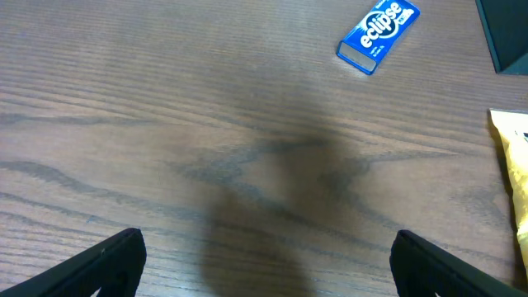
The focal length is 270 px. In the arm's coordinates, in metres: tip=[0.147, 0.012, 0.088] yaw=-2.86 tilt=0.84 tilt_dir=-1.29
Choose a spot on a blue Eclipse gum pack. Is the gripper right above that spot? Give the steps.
Blue Eclipse gum pack: at (364, 48)
Going straight down, the gripper lands at: (264, 250)
Offset right in the image ≈ 0.084 m
Offset up in the image ≈ 0.160 m
Image right, in the arm's axes = (cos(yaw), sin(yaw)) = (cos(-2.86), sin(-2.86)) = (-0.961, -0.278)
Image up, in the arm's axes = (-sin(yaw), cos(yaw)) = (0.278, -0.961)
Move = offset right · image right + offset up · image up = 0.084 · (-0.961, -0.278) + 0.160 · (0.278, -0.961) = (-0.036, -0.177) m
New position = tip + move = (0.147, 0.012) + (-0.036, -0.177) = (0.111, -0.165) m
Distance to move = √((-0.036)² + (-0.177)²) = 0.181 m
Lined up (within 0.02 m)? 0.181 ≥ 0.02, so no
